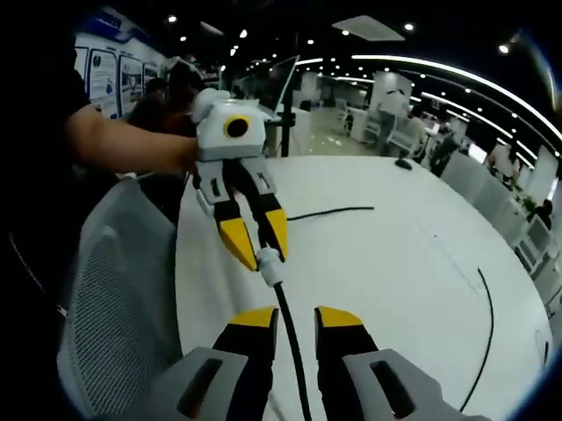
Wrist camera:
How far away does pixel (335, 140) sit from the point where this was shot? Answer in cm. around 344.4 centimetres
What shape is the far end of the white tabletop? Rounded, a smooth curve
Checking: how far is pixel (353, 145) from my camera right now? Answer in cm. around 339.6 centimetres
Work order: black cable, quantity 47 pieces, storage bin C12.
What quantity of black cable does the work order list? 47 pieces
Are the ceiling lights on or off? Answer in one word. On
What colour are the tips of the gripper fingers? The fingertips are yellow.
